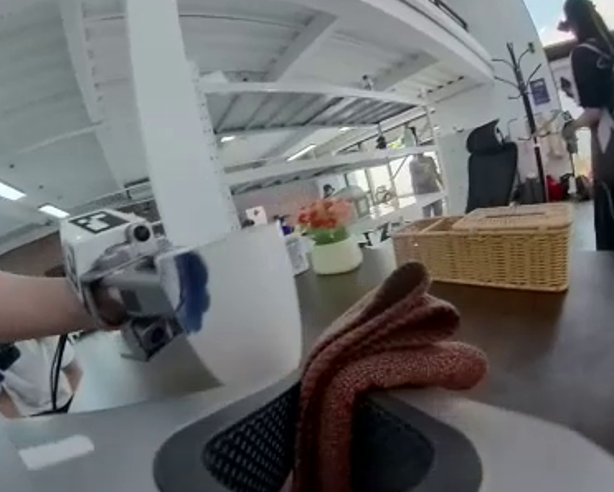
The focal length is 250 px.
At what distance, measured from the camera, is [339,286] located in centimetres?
54.4

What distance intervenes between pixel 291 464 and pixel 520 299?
0.366 meters

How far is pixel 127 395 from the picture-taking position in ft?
1.059

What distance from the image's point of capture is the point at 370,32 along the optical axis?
2.313m

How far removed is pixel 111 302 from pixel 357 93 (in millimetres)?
1786

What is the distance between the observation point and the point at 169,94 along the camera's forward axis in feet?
2.661

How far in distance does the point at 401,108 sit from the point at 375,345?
2.500 metres

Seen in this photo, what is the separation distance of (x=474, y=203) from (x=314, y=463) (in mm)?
1660

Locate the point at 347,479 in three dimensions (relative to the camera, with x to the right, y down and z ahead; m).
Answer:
(0.014, 0.095, 0.078)

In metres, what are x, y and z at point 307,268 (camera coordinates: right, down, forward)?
(0.002, 0.066, 0.738)

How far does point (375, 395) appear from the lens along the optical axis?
0.077 m

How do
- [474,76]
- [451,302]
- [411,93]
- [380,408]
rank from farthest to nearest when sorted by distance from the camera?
[411,93]
[474,76]
[451,302]
[380,408]

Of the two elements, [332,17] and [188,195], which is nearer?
[188,195]

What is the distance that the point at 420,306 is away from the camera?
8.6 cm

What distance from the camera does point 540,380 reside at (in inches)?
6.16

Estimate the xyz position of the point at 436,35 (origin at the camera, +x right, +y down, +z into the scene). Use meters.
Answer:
(1.459, -2.492, 2.171)

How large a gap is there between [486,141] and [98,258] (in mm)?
1677

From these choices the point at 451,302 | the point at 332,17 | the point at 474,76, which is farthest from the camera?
the point at 474,76

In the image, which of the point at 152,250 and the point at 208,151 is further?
the point at 208,151

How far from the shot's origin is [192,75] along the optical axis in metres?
0.877

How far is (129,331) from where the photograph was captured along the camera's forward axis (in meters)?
0.223

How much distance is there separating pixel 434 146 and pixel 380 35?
1.696 meters
